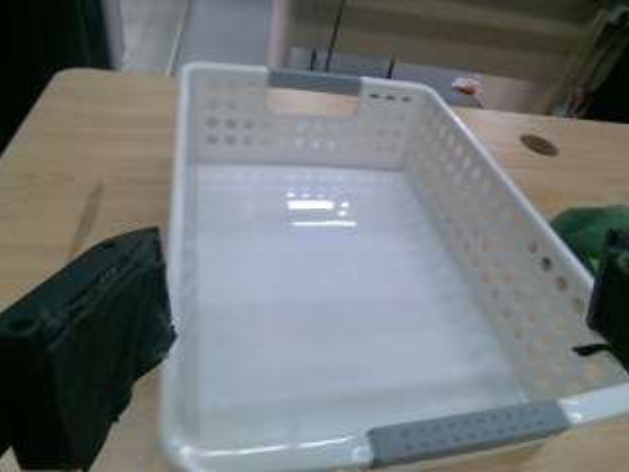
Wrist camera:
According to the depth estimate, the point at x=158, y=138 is 0.392 meters from the camera.
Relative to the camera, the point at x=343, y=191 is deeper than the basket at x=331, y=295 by 0.087 meters.
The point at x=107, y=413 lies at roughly 0.070 meters from the camera.
